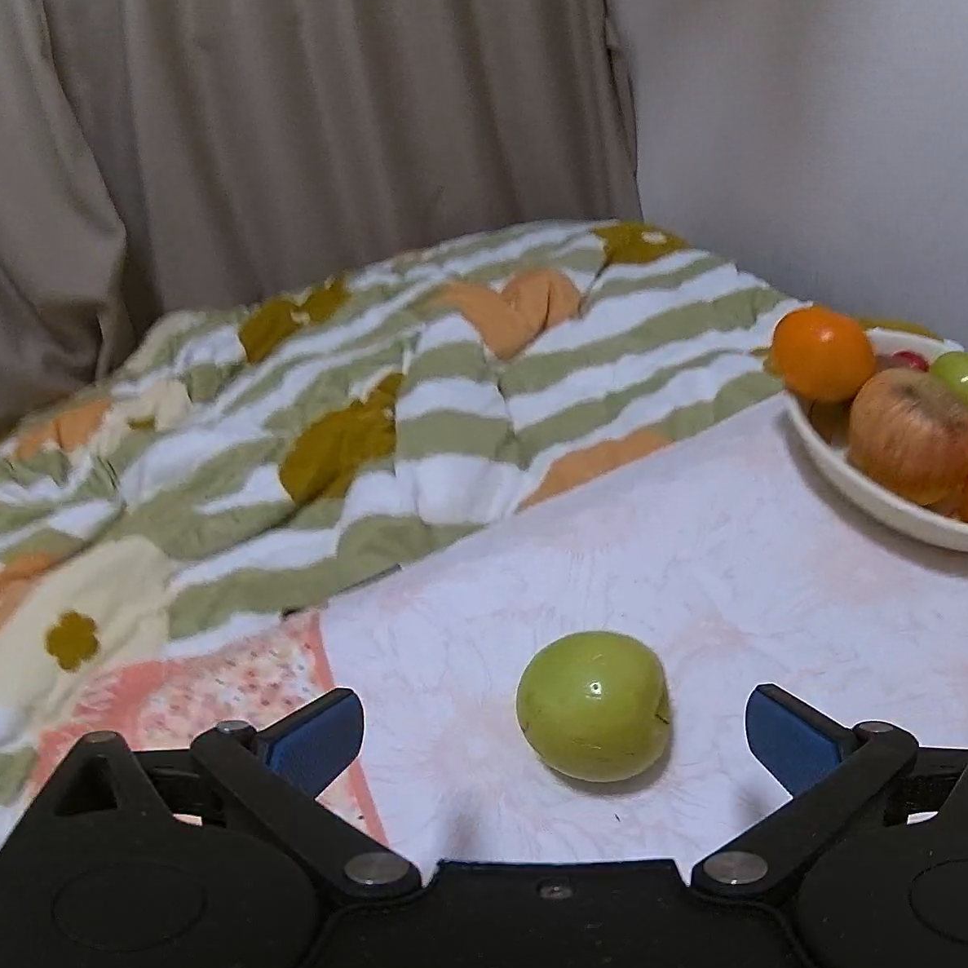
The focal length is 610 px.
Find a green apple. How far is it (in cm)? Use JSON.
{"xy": [591, 705], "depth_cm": 19.1}
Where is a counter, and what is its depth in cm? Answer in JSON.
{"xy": [762, 574], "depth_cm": 27.7}
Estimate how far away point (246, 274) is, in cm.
109.7
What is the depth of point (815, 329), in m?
0.29
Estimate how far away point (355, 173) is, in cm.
104.8
